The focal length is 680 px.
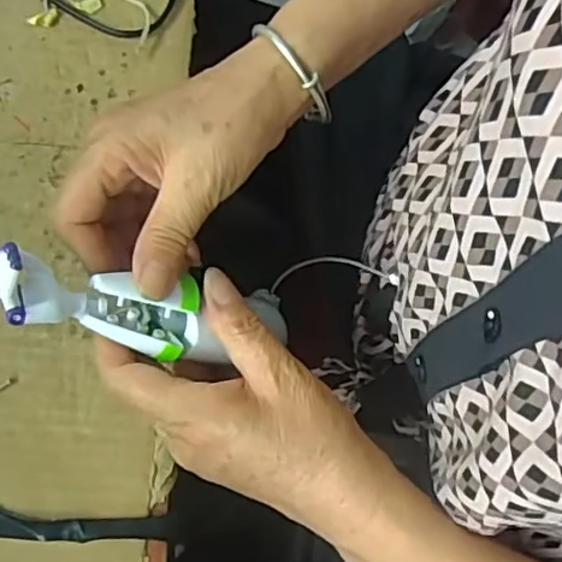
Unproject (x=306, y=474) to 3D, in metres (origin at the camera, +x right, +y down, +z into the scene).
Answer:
(0.010, 0.078, 0.274)

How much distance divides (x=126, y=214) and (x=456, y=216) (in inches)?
6.03

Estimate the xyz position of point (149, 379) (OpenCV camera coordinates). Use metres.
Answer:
(-0.055, 0.041, 0.280)

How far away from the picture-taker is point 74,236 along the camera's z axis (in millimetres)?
278

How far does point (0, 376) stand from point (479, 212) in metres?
0.244

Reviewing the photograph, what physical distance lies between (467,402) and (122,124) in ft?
0.570

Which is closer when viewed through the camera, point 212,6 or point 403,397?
point 403,397

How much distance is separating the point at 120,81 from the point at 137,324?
16.7cm

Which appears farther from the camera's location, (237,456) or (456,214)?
(237,456)

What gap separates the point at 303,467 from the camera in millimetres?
273

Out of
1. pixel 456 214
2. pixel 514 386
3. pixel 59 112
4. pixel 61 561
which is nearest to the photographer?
pixel 514 386

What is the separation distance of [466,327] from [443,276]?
2.2 cm

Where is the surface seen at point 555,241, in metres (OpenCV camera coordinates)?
(0.074, -0.011, 0.190)

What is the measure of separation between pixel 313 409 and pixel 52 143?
213 mm

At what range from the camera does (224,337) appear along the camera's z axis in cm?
29.5

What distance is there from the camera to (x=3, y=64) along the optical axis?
0.379 metres

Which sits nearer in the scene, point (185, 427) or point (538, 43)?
point (538, 43)

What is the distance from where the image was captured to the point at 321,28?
292mm

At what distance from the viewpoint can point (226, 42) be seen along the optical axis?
1.690ft

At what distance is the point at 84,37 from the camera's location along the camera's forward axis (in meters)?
0.387

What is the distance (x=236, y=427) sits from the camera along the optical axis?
27.0cm

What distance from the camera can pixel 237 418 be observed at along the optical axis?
27.2 centimetres

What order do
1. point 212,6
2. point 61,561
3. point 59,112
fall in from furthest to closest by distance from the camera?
point 212,6 > point 59,112 > point 61,561
